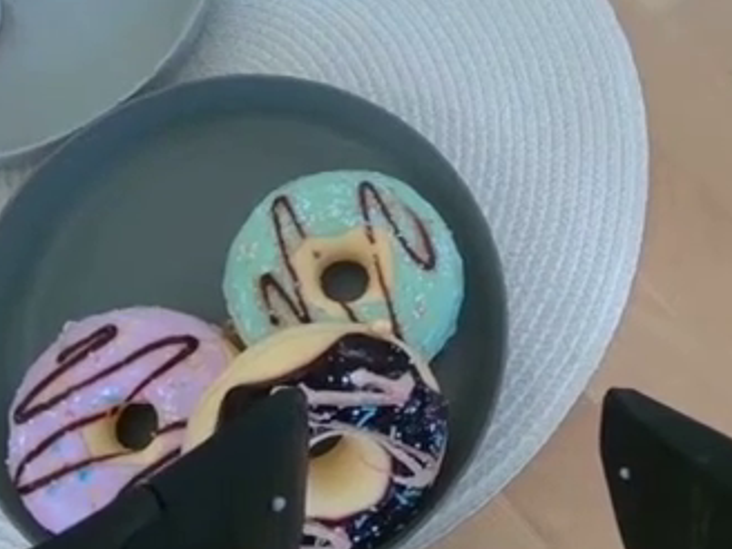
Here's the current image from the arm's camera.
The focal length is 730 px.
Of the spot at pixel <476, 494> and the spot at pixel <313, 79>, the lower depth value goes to the spot at pixel <476, 494>.
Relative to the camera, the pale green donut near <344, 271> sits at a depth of 25.6 cm.
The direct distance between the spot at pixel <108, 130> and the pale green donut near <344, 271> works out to 11.3 cm.
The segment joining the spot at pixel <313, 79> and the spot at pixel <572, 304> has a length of 14.4 cm.
